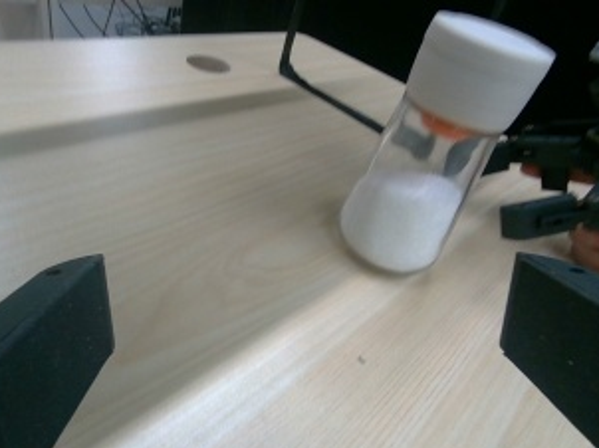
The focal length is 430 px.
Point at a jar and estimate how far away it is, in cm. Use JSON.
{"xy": [437, 159], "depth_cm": 20.0}
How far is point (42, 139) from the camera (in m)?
0.251
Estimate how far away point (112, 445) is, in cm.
13.3
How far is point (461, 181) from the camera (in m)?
0.207
